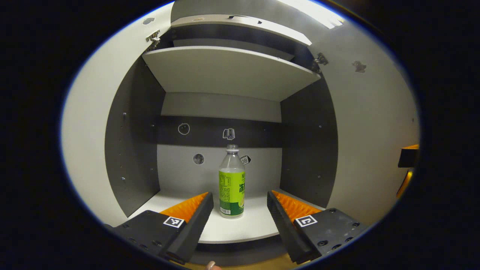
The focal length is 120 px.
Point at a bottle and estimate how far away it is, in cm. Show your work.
Pixel: (231, 182)
Edges: (218, 181), (245, 181)
Size in the image = 245 − 218 = 27 px
Actual size ≈ 5.8 cm
Distance = focal length × actual size / size in the image = 120 × 5.8 / 27 = 25.8 cm
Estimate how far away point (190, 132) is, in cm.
40.1
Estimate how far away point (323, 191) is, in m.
0.234
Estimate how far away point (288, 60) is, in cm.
38.9
